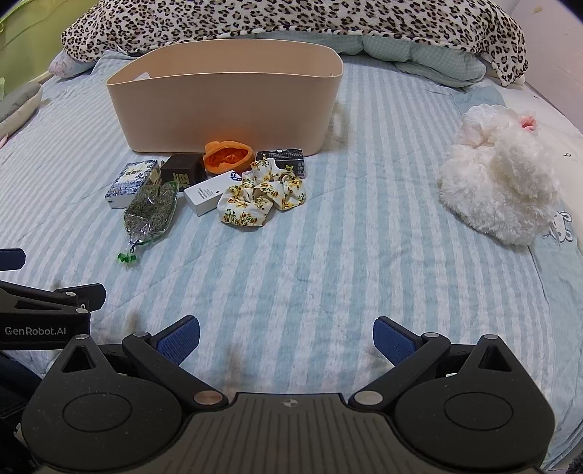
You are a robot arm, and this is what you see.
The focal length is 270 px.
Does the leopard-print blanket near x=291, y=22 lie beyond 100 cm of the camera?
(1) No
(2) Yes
1
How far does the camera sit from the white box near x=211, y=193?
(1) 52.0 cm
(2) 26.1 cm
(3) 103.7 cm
2
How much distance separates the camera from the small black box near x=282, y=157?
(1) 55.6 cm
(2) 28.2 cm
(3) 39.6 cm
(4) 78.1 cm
2
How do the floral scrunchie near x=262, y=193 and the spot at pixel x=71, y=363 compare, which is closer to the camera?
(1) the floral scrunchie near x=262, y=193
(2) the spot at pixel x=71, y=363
2
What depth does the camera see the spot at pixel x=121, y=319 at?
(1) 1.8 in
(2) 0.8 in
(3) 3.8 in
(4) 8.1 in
4
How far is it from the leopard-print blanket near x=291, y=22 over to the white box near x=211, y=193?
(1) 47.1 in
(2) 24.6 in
2
